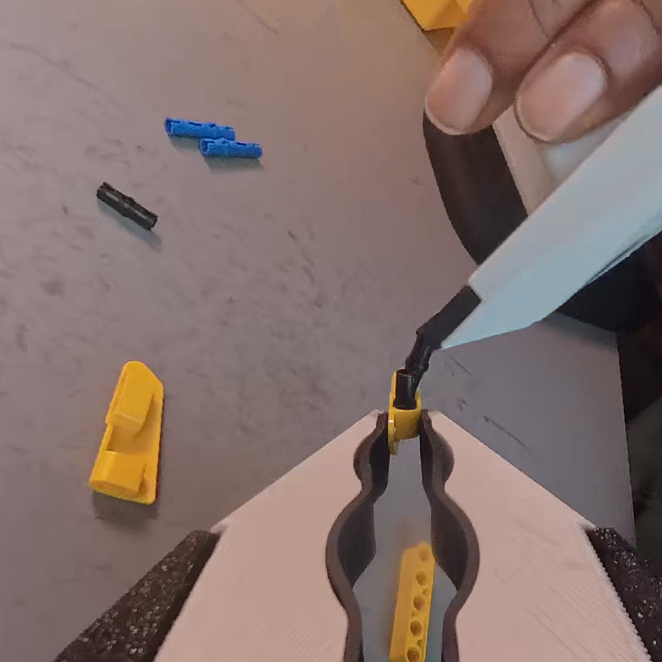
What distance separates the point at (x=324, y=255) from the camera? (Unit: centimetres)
24.1 centimetres.
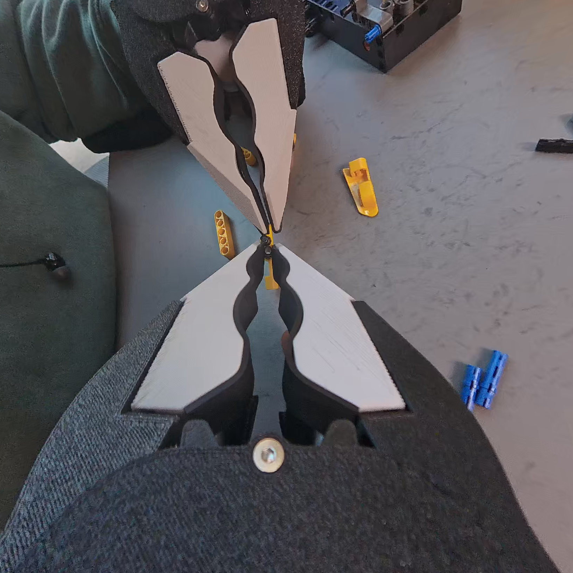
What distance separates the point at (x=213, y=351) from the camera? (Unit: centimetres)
7.7 centimetres.
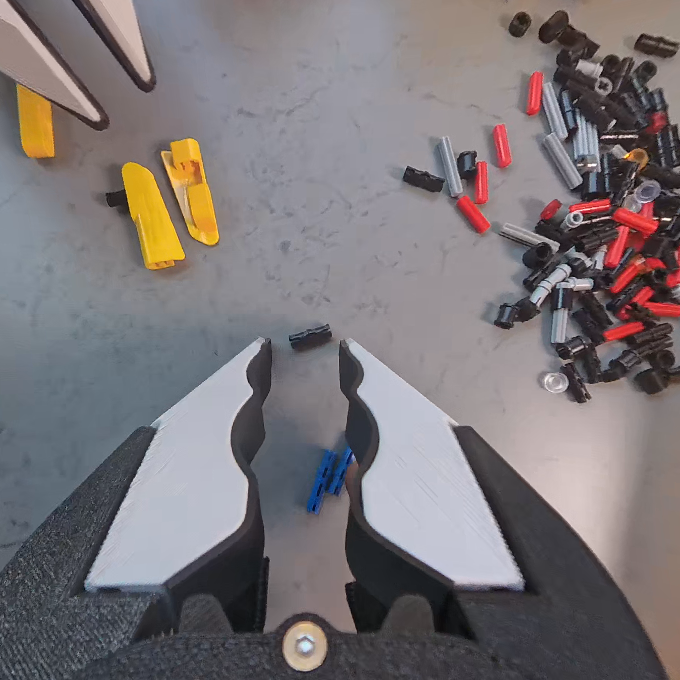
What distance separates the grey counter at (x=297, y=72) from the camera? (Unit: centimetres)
17.6 centimetres.
